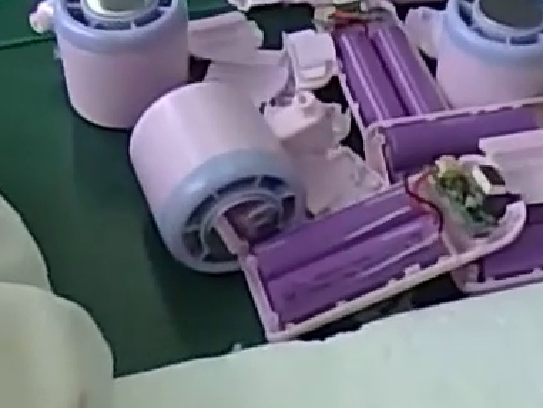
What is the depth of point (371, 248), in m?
0.35
